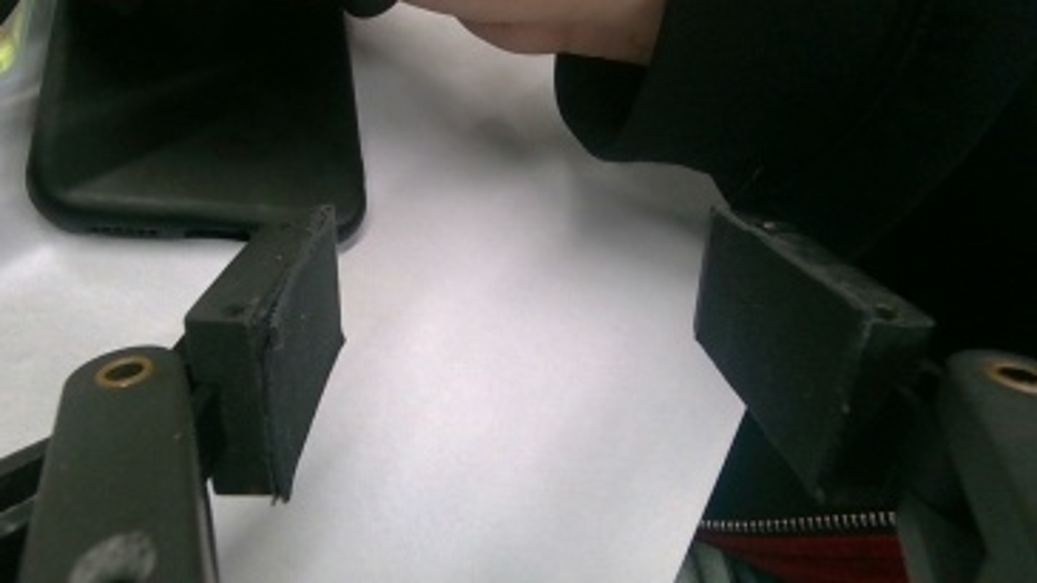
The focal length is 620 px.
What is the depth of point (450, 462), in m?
0.154
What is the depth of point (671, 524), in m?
0.173
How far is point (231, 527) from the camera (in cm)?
12.7
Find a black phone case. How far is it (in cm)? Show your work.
Position in the image: (194, 140)
Edge pixels: (41, 108), (353, 108)
Size in the image = 353 - 41 = 312 px
Physical size ~ 7.6 cm
Depth = focal length * physical size / size in the image = 620 * 7.6 / 312 = 15.1 cm
